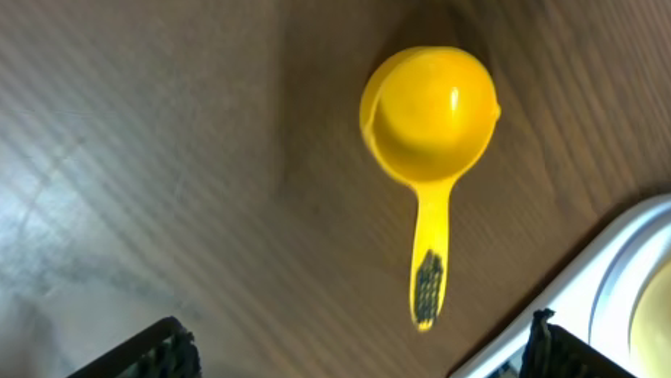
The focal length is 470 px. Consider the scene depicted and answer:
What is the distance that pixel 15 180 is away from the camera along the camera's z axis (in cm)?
20.5

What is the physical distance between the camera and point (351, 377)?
26.5 cm

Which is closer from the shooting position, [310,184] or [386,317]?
[310,184]

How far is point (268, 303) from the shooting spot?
0.244 meters

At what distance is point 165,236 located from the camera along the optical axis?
0.739 ft

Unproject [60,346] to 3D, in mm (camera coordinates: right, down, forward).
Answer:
(-126, 72, 222)

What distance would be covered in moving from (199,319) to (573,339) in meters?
0.193

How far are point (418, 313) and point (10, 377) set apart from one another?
0.648ft

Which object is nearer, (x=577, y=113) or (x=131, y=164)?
(x=131, y=164)

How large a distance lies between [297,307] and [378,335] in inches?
2.00

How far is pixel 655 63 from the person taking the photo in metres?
0.277

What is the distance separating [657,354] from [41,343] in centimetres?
30.5

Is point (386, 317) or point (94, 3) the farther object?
point (386, 317)

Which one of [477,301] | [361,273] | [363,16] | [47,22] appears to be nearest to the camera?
[47,22]

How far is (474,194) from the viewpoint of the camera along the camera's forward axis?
0.263 metres

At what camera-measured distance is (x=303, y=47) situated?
0.223 metres

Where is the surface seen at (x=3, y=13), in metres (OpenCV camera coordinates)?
(-0.131, -0.069, 0.192)

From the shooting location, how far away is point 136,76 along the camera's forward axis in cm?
20.9

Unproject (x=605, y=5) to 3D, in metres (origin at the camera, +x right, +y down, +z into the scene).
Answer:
(0.155, -0.106, 0.260)

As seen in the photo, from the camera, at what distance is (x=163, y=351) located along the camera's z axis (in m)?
0.088

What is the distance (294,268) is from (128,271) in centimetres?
7.8

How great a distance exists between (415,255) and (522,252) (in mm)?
79

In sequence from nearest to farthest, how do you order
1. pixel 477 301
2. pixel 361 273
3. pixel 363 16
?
pixel 363 16
pixel 361 273
pixel 477 301
